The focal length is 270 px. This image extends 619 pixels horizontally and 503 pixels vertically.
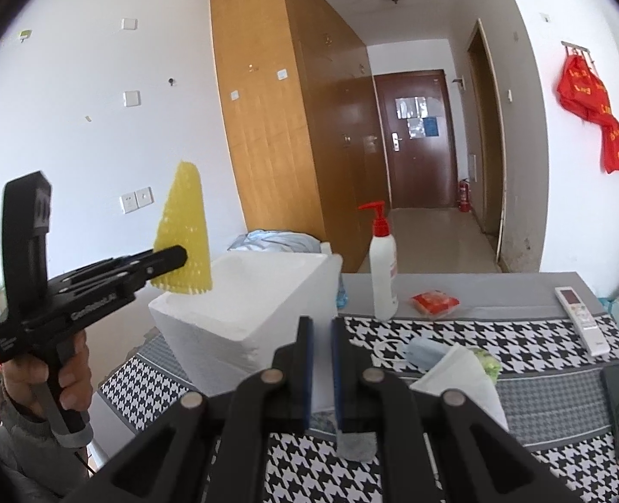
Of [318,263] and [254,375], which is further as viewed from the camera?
[318,263]

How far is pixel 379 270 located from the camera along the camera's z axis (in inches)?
15.58

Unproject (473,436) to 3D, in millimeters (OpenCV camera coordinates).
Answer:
(47, 53, 51)

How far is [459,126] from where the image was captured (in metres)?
2.899

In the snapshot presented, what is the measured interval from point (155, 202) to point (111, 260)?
3.838 feet

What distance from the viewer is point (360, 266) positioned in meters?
2.273

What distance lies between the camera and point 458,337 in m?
0.345

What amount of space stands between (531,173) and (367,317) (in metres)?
1.388

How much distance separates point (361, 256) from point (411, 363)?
2.003 meters

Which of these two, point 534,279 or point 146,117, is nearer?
point 534,279

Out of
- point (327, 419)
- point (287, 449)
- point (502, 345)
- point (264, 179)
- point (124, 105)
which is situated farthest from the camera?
point (264, 179)

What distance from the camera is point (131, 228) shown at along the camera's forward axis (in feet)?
3.402

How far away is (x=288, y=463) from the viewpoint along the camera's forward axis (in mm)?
222

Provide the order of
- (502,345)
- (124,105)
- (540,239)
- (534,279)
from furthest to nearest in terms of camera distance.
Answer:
(540,239) → (124,105) → (534,279) → (502,345)

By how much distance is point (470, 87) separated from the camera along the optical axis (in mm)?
2052

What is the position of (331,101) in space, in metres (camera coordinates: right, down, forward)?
(0.150, -1.079, 1.678)

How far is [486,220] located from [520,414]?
2711 mm

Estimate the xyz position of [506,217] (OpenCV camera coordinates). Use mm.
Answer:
(1500, -273, 1587)

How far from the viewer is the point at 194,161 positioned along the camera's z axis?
4.472 feet

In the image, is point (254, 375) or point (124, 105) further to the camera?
point (124, 105)

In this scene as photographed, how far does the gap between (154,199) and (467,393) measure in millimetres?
1393

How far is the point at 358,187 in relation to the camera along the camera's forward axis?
2.256m

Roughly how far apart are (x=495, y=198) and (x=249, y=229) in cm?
235.2
